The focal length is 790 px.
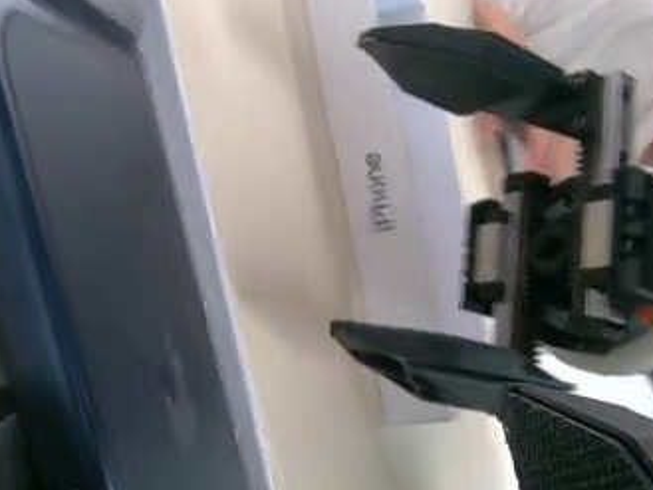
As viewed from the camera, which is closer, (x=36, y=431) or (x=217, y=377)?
(x=36, y=431)

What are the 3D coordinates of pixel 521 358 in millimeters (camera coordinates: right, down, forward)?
(55, 33, 231)

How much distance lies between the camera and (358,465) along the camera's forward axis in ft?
0.93

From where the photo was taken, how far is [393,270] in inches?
13.36

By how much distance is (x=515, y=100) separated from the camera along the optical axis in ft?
0.82

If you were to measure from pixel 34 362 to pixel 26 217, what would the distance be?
0.02 metres

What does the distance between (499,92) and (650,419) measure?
174mm

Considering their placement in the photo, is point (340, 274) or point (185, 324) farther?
point (340, 274)

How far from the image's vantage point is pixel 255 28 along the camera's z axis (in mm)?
292

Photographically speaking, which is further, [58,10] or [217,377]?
[217,377]

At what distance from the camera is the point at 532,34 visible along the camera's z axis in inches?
38.30

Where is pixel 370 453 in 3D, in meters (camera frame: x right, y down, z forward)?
(0.017, 0.079, 0.295)

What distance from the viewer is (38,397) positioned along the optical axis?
0.273ft

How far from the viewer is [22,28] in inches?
3.74

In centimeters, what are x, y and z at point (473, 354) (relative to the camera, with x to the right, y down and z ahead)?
(4.1, 3.1, 22.6)

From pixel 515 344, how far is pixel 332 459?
0.236ft

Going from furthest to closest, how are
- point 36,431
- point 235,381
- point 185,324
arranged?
point 235,381 > point 185,324 > point 36,431

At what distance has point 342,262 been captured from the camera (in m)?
0.32

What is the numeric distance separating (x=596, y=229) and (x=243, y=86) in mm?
122

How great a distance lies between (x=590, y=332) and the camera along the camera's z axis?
230mm

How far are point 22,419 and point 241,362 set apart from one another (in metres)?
0.11

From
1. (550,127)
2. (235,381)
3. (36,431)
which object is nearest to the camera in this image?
(36,431)

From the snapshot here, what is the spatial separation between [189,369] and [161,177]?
38 mm
